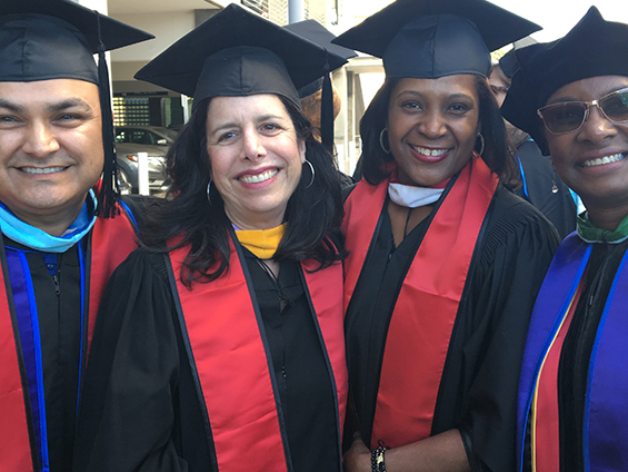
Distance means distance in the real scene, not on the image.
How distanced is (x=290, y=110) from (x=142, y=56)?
8.76 m

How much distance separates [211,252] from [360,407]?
0.80 meters

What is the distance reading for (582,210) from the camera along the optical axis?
72.5 inches

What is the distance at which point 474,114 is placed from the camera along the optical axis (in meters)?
2.02

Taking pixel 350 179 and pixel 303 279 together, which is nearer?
pixel 303 279

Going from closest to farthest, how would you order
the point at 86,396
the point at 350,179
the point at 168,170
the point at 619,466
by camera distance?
the point at 619,466 < the point at 86,396 < the point at 168,170 < the point at 350,179

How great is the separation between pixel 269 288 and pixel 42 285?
2.46 feet

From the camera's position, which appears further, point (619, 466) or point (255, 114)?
point (255, 114)

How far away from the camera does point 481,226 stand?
6.23 feet

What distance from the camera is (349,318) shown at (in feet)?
6.66

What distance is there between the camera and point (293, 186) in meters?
1.95

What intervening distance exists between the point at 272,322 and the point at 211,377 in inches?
10.8

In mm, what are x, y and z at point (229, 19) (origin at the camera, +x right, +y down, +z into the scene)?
(-294, -754, 1893)

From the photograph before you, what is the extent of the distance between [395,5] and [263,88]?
700mm

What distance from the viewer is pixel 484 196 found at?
1985 mm

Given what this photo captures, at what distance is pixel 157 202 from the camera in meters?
2.15

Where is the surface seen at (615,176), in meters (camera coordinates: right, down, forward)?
(0.90, -0.18, 1.59)

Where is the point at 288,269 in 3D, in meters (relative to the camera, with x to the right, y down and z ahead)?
(-0.09, 0.12, 1.98)

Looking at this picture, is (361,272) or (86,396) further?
(361,272)

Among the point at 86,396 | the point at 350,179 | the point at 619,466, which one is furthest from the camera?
the point at 350,179

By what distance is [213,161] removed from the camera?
187cm

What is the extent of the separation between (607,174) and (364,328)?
959 mm

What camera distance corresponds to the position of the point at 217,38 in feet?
6.44
